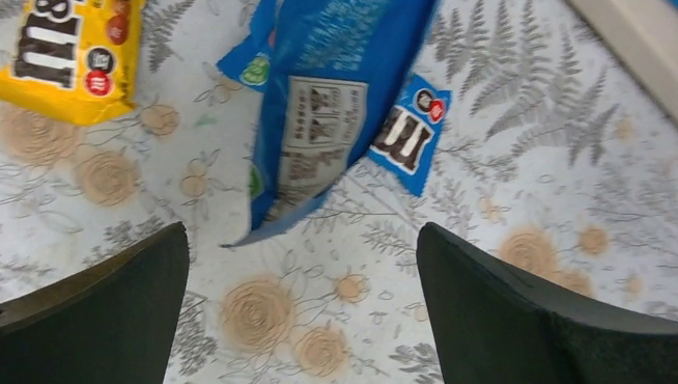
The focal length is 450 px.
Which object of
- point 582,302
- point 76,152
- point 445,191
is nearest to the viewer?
point 582,302

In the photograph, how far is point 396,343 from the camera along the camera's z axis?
10.46 inches

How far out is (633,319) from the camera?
0.257ft

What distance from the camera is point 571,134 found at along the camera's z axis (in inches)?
12.14

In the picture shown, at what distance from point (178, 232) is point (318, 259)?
12.5 cm

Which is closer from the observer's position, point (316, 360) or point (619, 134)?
point (316, 360)

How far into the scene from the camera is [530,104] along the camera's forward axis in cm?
29.9

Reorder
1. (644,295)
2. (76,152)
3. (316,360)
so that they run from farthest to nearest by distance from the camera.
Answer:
(644,295) → (316,360) → (76,152)

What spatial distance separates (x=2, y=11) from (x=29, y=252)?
119mm

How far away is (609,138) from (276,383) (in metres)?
0.270

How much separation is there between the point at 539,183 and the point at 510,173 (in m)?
0.023

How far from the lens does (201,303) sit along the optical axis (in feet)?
0.757

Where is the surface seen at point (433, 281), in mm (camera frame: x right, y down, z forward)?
(27, 26, 132)

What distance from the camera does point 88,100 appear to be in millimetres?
200

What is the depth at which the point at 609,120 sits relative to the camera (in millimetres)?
319

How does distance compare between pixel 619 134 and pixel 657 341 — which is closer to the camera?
pixel 657 341

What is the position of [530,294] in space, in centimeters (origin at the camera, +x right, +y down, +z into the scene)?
(3.7, 2.0, 9.0)

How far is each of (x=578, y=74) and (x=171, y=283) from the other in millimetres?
299

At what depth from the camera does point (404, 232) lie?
26.9 centimetres

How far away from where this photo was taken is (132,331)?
0.098 m

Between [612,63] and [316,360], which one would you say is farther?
[612,63]

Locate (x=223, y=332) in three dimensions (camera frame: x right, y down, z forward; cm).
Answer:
(-6.1, 7.4, 23.4)

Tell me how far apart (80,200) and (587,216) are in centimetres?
30.9
